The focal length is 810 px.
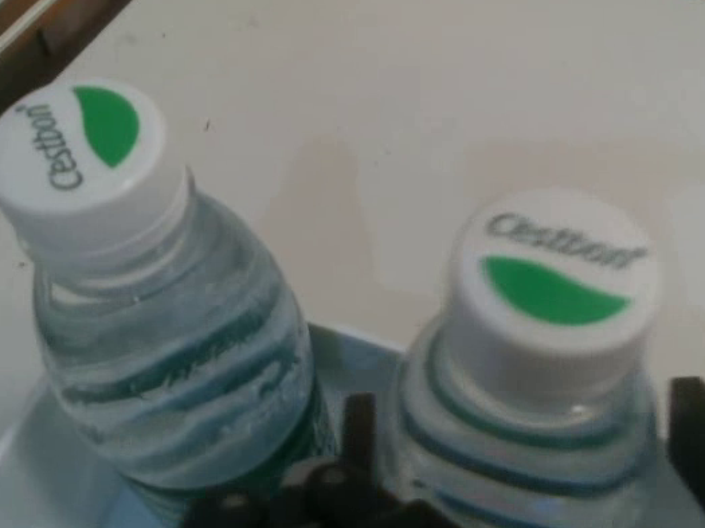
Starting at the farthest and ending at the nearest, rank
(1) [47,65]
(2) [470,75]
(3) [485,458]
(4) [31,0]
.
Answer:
(1) [47,65], (4) [31,0], (2) [470,75], (3) [485,458]

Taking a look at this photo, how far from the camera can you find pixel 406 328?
0.34 metres

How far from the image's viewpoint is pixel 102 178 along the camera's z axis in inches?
5.48

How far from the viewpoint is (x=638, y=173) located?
376 mm

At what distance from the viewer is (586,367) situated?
0.404 feet

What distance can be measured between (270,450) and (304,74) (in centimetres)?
26.6

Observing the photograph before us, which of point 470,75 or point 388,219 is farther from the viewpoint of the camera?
point 470,75

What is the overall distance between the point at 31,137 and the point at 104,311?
0.04 m

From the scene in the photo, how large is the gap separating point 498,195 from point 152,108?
247 mm

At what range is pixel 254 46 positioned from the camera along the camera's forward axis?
1.455 feet

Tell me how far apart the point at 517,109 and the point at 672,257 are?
4.28 inches

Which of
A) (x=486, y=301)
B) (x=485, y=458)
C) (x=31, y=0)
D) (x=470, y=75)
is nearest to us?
(x=486, y=301)

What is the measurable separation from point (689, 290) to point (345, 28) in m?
0.23

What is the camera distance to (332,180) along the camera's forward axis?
38.7cm

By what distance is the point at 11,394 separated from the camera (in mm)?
333

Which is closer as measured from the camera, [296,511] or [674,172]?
[296,511]

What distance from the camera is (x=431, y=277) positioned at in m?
0.35

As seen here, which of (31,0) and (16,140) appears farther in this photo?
(31,0)

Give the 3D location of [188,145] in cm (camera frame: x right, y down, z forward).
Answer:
(-8.0, -5.8, 40.5)

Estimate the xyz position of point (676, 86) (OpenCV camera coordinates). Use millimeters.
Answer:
(162, -89, 407)

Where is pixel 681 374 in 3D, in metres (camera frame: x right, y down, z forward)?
(0.129, 0.043, 0.316)

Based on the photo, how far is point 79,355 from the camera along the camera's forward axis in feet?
0.56

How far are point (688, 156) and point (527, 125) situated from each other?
76mm
